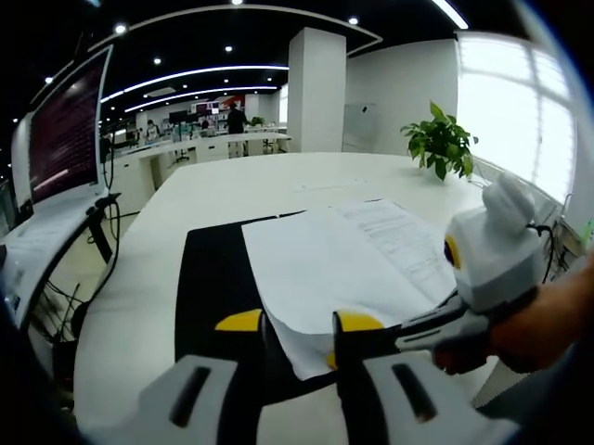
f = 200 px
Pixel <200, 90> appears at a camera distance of 185.8 in.
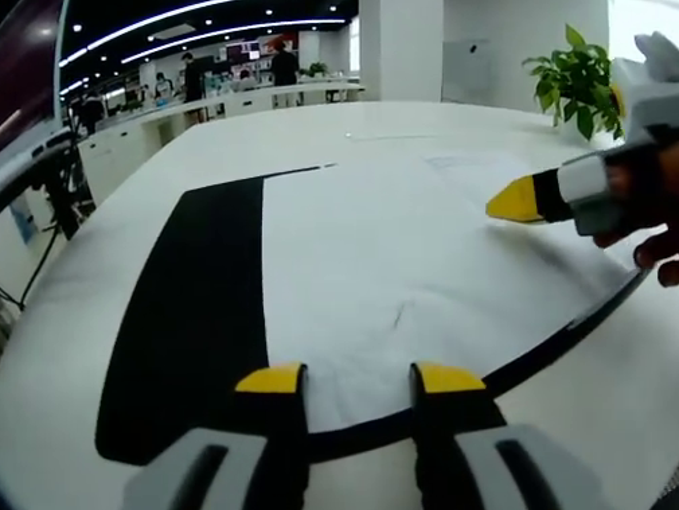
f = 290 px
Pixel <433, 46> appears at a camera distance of 88.1 in.
